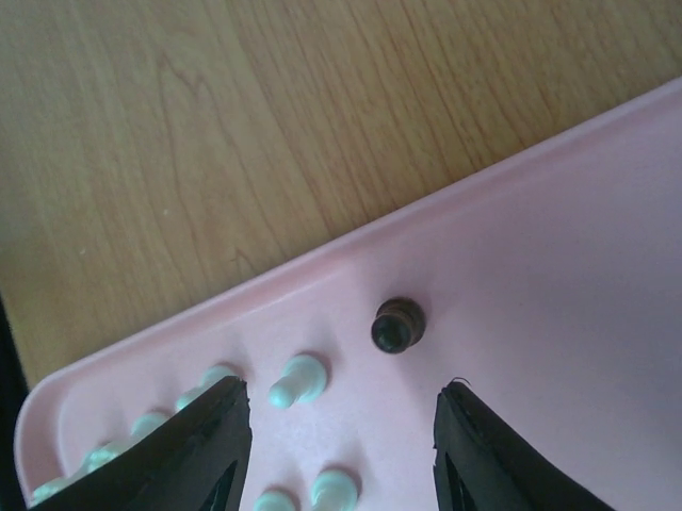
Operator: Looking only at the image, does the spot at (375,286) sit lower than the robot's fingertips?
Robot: No.
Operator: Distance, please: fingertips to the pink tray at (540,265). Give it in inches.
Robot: My estimate: 2.8 inches.
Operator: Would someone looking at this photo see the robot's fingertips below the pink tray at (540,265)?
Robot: Yes.
